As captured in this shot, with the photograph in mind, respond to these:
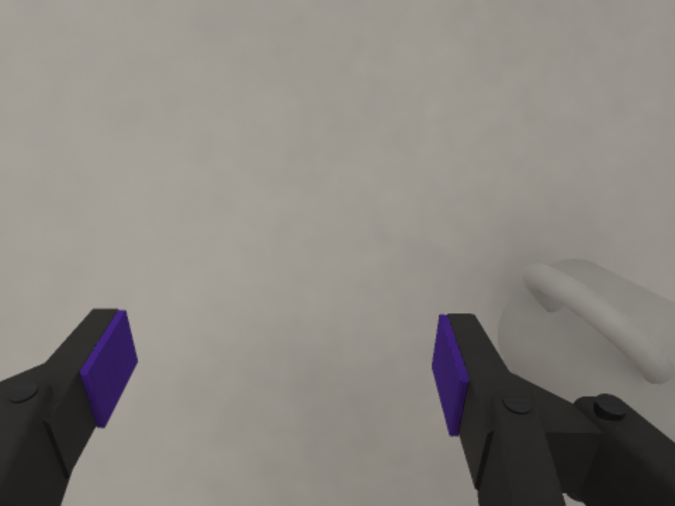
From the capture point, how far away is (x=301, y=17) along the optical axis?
0.18m

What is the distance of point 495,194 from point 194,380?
159 millimetres

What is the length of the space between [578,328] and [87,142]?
8.09 inches

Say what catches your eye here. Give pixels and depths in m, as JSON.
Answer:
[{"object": "mug", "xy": [663, 385], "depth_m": 0.172}]

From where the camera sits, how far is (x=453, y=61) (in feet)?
0.66

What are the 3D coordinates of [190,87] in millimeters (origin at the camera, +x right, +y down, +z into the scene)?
(-54, -61, 178)

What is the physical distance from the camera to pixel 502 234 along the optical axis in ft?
0.77

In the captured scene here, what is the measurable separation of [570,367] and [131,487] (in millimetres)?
205

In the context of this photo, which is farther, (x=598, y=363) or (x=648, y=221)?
(x=648, y=221)

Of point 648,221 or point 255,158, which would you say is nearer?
point 255,158

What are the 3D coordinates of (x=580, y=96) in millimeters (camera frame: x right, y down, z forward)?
(104, -68, 220)

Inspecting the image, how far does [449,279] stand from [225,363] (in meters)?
0.11

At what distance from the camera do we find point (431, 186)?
0.710ft

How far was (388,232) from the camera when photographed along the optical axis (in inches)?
8.62

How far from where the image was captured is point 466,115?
20.9cm

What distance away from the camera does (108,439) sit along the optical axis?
219mm

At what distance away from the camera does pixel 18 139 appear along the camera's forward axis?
169mm
